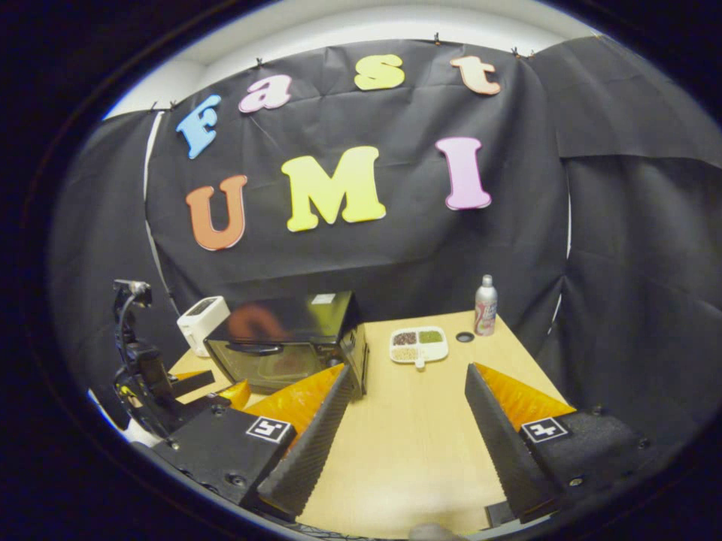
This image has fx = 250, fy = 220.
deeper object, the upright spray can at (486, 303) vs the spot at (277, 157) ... spot at (277, 157)
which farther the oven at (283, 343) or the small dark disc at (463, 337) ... small dark disc
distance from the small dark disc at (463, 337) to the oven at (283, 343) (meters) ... 0.48
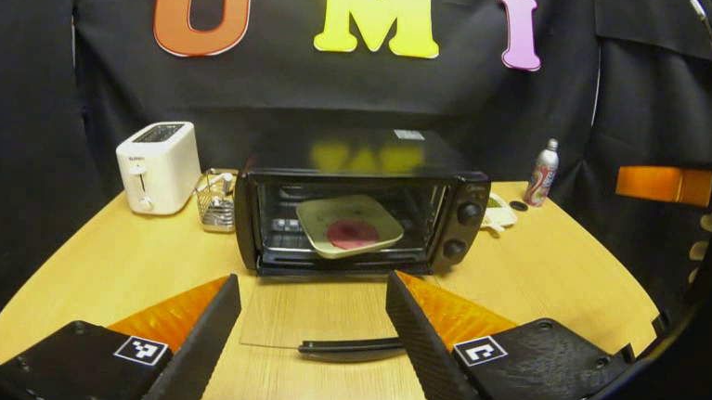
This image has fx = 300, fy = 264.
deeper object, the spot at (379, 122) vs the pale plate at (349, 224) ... spot at (379, 122)
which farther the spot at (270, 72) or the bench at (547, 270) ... spot at (270, 72)
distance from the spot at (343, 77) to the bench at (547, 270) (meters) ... 0.67
